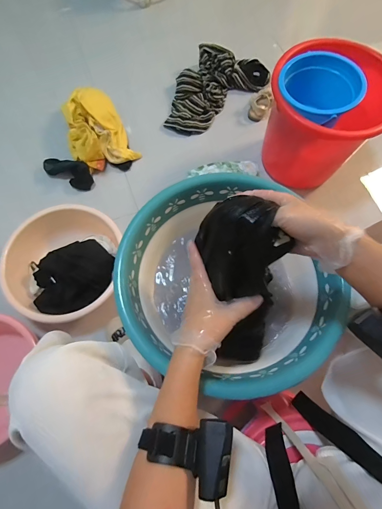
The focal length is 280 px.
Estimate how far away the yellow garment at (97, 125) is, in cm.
94.9
